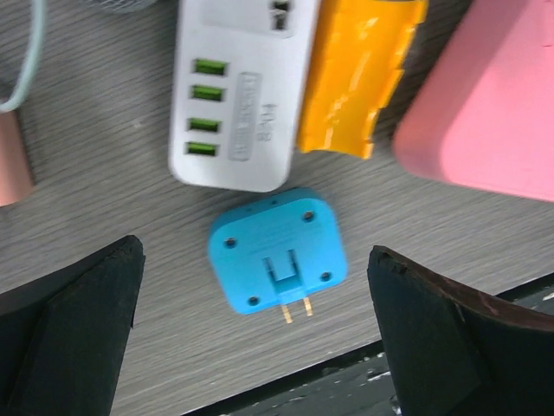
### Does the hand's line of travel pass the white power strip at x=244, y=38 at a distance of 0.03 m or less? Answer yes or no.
no

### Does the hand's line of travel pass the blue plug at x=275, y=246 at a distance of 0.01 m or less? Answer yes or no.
no

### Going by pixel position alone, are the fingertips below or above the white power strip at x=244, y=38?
below

